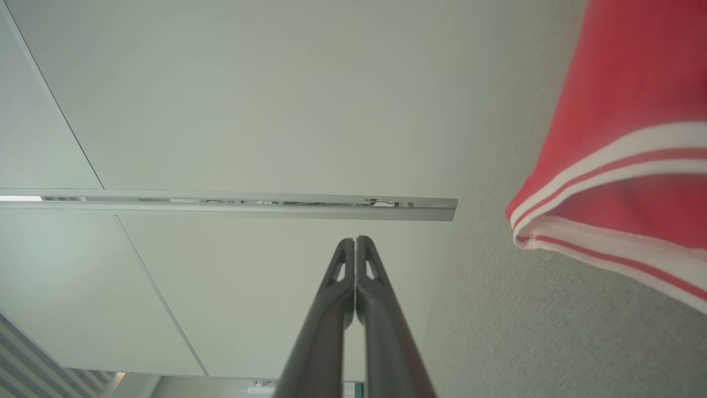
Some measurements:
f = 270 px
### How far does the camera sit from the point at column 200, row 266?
around 36.4 in

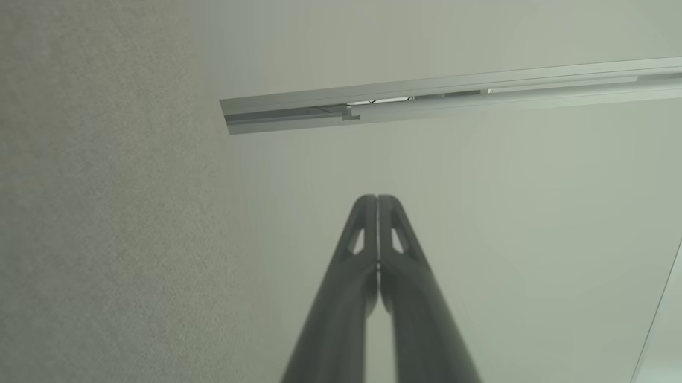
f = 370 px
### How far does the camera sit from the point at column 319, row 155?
around 29.4 in

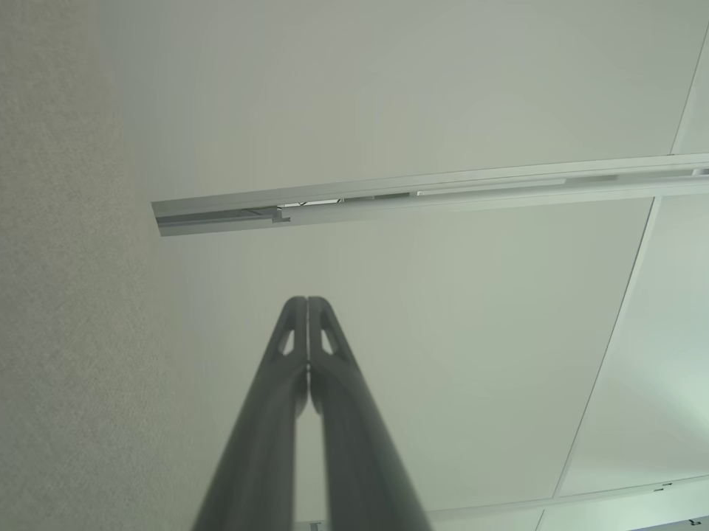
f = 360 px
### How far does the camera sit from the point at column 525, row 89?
around 26.5 in

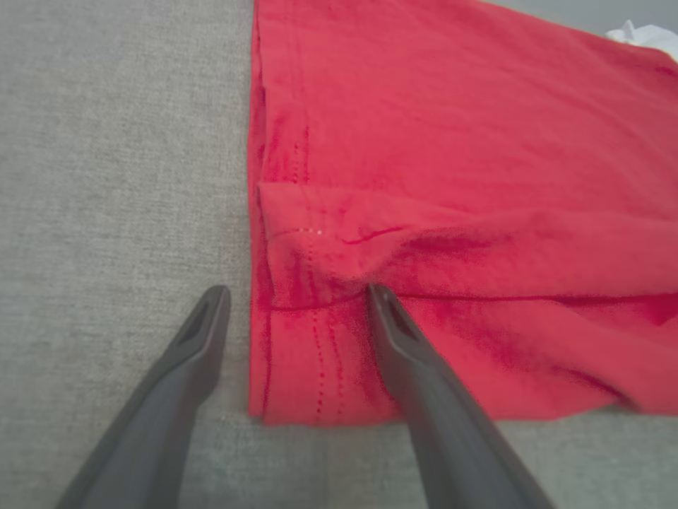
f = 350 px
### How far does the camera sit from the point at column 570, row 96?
around 7.6 in

